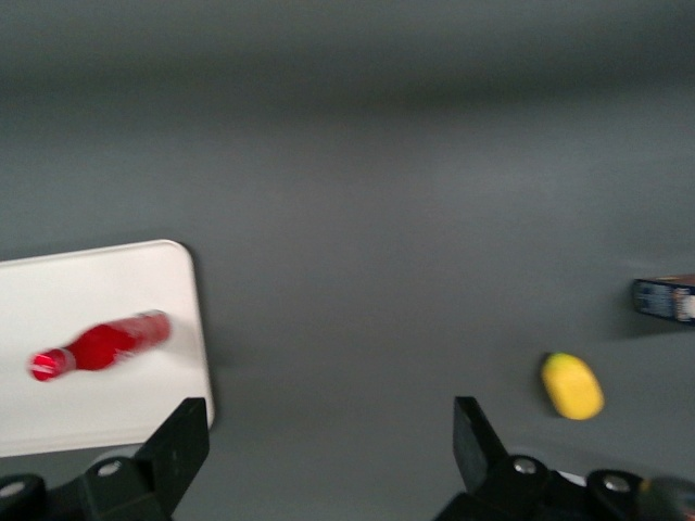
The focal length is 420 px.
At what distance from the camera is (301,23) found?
0.53 meters

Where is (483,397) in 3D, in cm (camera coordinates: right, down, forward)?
(17.0, 17.7, 54.0)

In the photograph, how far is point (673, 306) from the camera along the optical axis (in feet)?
1.58

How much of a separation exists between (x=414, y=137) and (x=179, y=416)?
472 mm

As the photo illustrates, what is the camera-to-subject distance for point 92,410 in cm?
56.4

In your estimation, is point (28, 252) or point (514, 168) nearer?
point (514, 168)

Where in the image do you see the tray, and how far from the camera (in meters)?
(98, 283), 0.556 meters

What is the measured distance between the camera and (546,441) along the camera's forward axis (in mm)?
537

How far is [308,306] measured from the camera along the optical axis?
54.5 cm

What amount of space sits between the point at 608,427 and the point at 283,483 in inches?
16.95

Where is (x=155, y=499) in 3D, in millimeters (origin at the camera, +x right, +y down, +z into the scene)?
(-38, 46, 80)

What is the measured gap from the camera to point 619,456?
533 mm

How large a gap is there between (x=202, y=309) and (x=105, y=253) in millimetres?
150

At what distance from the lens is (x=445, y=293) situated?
1.758ft

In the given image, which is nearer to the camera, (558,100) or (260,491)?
(558,100)

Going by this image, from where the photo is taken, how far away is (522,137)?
52.2 centimetres

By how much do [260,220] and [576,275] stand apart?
16.09 inches
